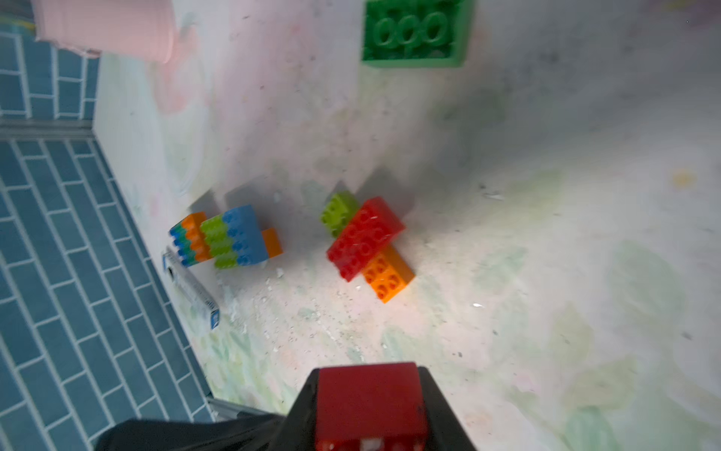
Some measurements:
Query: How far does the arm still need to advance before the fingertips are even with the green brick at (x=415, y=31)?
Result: The forward distance from the fingertips along the tool axis to the green brick at (x=415, y=31) is 11.7 cm.
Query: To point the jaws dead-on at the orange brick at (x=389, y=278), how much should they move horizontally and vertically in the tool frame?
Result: To line the gripper up with the orange brick at (x=389, y=278) in its own frame, it should move 2.0 cm to the right and 3.7 cm down.
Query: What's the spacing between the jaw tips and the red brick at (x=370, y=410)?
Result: Straight-line range from the fingertips to the red brick at (x=370, y=410): 2.3 cm.
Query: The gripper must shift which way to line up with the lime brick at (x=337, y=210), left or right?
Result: In this image, the lime brick at (x=337, y=210) sits on the gripper's left.
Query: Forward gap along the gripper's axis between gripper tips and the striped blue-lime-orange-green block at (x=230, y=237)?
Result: The gripper's remaining advance to be level with the striped blue-lime-orange-green block at (x=230, y=237) is 20.2 cm.
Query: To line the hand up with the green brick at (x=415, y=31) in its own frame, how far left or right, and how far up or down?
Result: Aligning the claw with the green brick at (x=415, y=31) in the gripper frame takes 2.8 cm to the right and 12.0 cm up.
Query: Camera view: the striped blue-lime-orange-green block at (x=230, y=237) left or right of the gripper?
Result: To center on the striped blue-lime-orange-green block at (x=230, y=237), the arm must translate left.
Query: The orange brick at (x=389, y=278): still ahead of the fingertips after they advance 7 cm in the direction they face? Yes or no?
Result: Yes.
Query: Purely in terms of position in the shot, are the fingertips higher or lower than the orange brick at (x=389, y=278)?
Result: In the shot, the fingertips appear lower than the orange brick at (x=389, y=278).
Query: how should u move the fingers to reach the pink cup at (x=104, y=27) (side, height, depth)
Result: The hand-frame displacement from the fingertips to the pink cup at (x=104, y=27) is 29.6 cm to the left, 15.3 cm up and 28.7 cm forward.
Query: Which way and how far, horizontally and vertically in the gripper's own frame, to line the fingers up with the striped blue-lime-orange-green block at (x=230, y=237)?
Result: To center the striped blue-lime-orange-green block at (x=230, y=237) on the tool axis, the gripper moves 16.0 cm to the left and 5.1 cm down.
